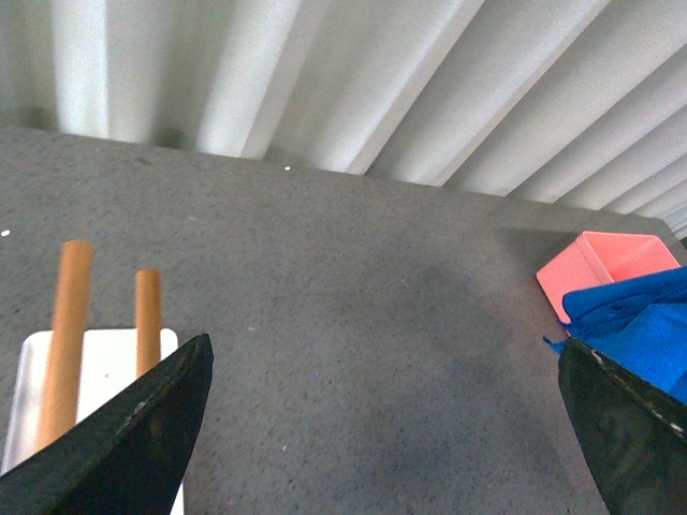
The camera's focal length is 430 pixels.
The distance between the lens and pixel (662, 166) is 84.9 cm.
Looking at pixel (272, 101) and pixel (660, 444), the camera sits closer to pixel (660, 444).
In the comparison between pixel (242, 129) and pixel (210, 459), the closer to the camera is pixel (210, 459).
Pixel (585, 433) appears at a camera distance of 9.0 cm.
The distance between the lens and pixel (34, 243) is 36.1 cm.
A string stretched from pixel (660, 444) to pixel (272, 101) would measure 46.5 cm.
